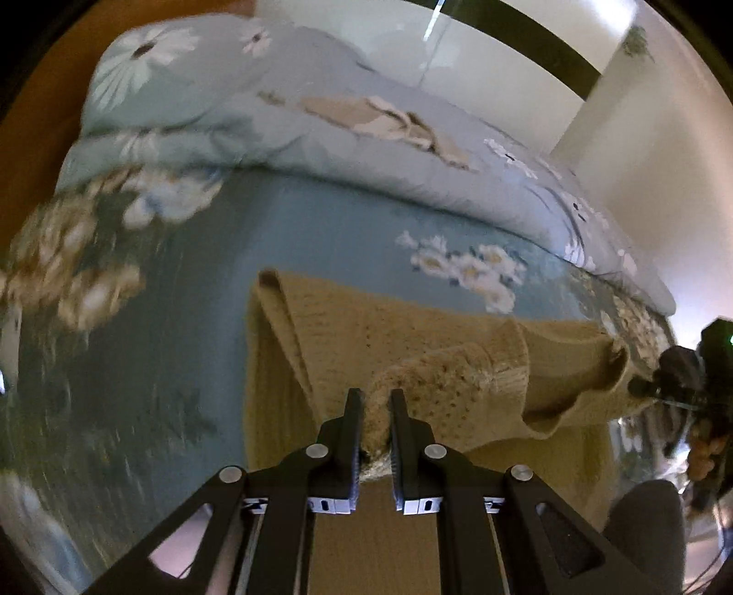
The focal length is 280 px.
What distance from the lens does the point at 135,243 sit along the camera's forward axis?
0.817 feet

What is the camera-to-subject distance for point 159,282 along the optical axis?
23.6 centimetres

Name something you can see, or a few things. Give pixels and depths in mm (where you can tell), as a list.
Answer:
- tan knit sweater (347, 330)
- teal floral bedsheet (293, 228): 328 mm
- floral bed sheet (320, 224): 345 mm
- rolled quilt (274, 128): 325 mm

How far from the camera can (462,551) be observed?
42mm

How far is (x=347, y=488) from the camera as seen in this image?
0.067 m

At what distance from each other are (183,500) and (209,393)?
0.094 metres

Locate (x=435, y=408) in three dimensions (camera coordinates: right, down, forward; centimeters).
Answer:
(3.2, 4.3, 13.4)

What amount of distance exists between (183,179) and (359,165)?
10.99 inches

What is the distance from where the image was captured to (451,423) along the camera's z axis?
13.5cm

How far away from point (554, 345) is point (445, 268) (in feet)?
0.720

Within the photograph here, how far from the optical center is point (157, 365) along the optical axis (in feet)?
0.640

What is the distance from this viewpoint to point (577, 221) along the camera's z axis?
21.36 inches

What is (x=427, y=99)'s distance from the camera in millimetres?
885

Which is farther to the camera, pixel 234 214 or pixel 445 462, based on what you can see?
pixel 234 214

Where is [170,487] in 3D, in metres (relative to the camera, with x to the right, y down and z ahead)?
(-0.152, 0.127, 0.147)

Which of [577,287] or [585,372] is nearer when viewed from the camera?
[585,372]

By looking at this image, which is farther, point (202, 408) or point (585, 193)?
point (585, 193)

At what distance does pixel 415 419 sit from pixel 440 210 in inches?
16.81
